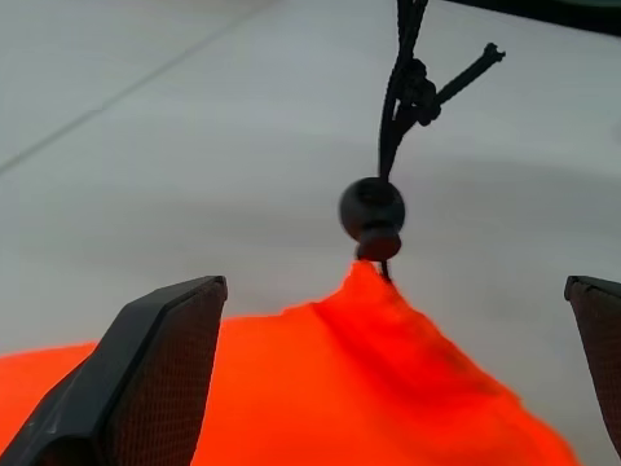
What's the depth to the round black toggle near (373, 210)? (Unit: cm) 13.4 cm
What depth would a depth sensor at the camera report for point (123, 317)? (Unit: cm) 7.7 cm
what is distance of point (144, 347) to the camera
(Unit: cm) 7.0 cm
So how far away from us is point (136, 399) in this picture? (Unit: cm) 6.5 cm
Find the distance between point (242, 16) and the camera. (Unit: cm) 49.0 cm
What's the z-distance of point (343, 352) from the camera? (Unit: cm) 16.0 cm
